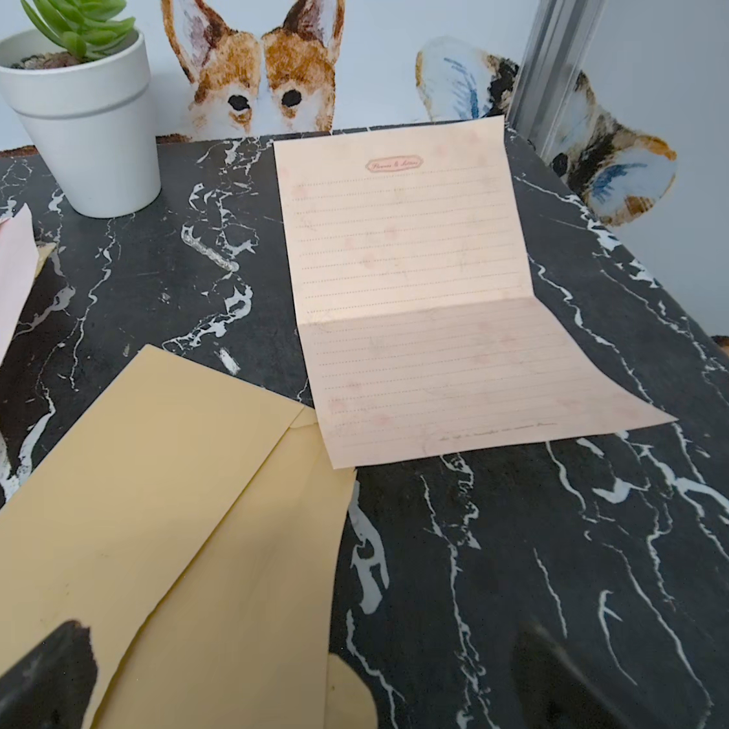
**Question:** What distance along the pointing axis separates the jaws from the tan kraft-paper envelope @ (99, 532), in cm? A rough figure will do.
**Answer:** 7 cm

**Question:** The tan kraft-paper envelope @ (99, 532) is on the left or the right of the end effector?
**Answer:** left

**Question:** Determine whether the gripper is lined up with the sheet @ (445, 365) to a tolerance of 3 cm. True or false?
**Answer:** false

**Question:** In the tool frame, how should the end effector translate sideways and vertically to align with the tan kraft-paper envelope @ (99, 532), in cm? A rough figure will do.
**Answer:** 8 cm to the left, 4 cm down

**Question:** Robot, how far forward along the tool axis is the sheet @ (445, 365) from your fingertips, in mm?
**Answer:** 142 mm

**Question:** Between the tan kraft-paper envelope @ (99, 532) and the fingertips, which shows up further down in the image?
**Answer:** the fingertips

